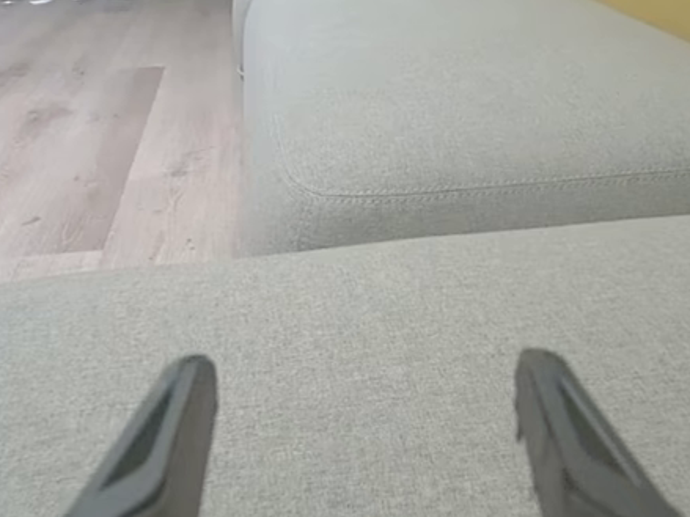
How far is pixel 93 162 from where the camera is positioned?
166.6cm

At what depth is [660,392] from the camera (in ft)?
0.995

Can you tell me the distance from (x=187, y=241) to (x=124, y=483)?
4.132 ft

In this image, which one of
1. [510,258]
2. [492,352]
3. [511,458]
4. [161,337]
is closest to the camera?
[511,458]

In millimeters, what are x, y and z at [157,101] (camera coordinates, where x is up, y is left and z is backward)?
(410, 487, -2055)

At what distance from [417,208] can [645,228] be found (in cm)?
20.2

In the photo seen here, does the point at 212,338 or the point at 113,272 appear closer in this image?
the point at 212,338

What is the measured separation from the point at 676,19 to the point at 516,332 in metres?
0.908

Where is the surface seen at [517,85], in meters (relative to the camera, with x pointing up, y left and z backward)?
(0.165, -0.167, -0.747)

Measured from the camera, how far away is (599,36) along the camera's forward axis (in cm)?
94.3

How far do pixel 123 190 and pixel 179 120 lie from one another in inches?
17.23

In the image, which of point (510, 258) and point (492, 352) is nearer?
point (492, 352)

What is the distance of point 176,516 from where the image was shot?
3.23 inches

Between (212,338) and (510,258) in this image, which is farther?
(510,258)

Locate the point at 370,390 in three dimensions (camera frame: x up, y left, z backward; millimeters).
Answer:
(-55, -11, -319)

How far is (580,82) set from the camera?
748 mm

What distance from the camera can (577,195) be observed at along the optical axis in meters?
0.634

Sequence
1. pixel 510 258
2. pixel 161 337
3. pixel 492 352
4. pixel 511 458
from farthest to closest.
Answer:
pixel 510 258, pixel 161 337, pixel 492 352, pixel 511 458

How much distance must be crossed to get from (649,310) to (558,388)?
0.292m

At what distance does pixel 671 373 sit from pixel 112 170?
4.829ft

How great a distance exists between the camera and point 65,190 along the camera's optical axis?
1.529m

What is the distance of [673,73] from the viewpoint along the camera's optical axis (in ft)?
2.623

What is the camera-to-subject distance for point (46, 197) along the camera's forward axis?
150.2cm
